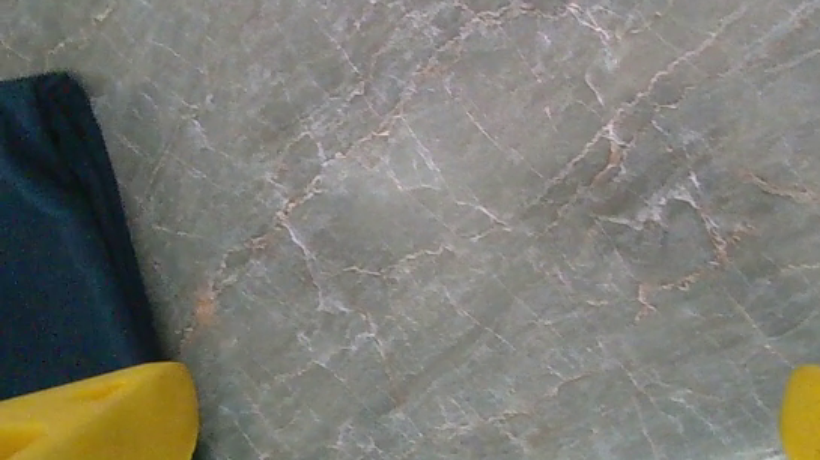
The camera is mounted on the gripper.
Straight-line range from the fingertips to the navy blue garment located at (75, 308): 261mm.
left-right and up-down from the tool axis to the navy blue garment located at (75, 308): Left 191mm, then down 102mm.
